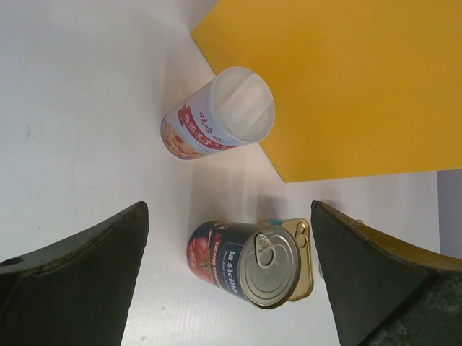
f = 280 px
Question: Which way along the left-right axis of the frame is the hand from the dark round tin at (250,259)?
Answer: left

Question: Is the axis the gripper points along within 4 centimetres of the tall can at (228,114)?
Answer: Yes

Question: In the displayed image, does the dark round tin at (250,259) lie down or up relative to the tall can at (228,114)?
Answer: down

